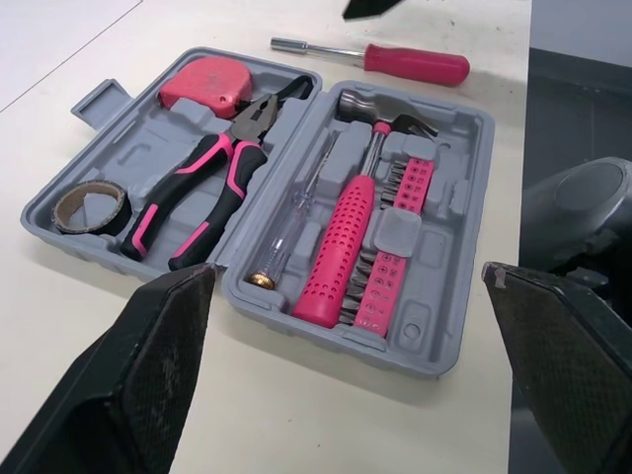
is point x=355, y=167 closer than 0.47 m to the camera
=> Yes
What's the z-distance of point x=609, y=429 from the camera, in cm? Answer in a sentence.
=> From the lens, point x=609, y=429 is about 6.0 cm away.
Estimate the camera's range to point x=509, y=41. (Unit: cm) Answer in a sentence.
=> The range from the camera to point x=509, y=41 is 37.0 cm.
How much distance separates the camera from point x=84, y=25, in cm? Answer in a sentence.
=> Measured from the camera, point x=84, y=25 is 38.3 cm away.
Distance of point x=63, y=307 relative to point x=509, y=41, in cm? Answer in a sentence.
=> The distance separating point x=509, y=41 and point x=63, y=307 is roughly 42.3 cm.
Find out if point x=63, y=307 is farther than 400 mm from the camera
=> No
